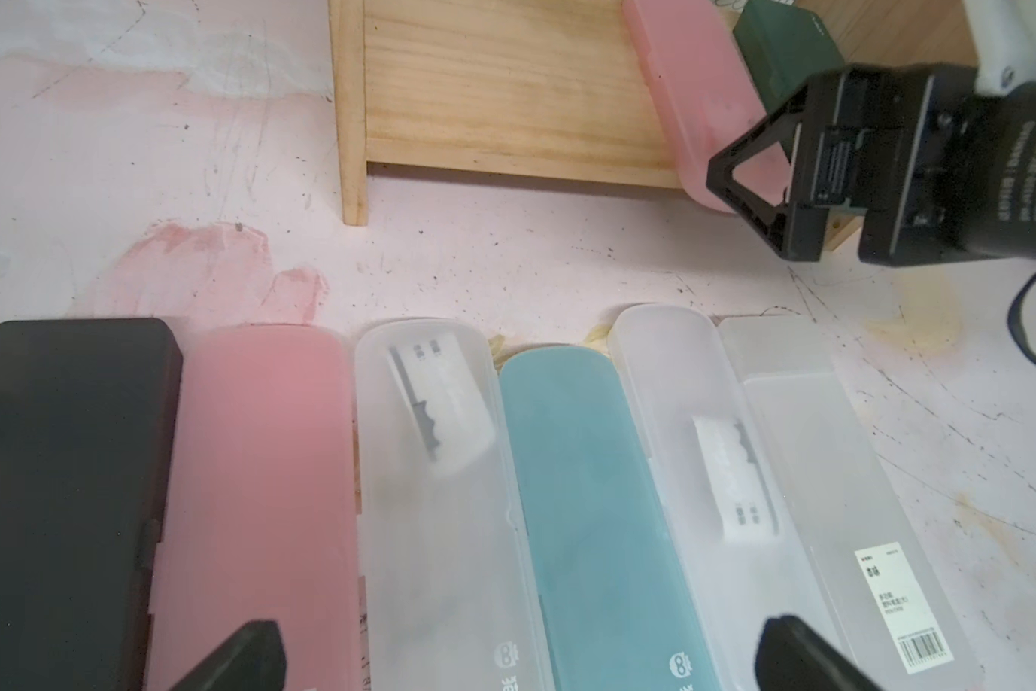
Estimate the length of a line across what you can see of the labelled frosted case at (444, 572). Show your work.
Actual size: about 7.5 cm
Edges: (365, 578), (531, 567)
Apparent size = sqrt((531 - 365)^2 + (578 - 567)^2) = 166 px
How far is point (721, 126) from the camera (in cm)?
32.7
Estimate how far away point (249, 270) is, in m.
0.295
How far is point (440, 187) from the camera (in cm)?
36.1
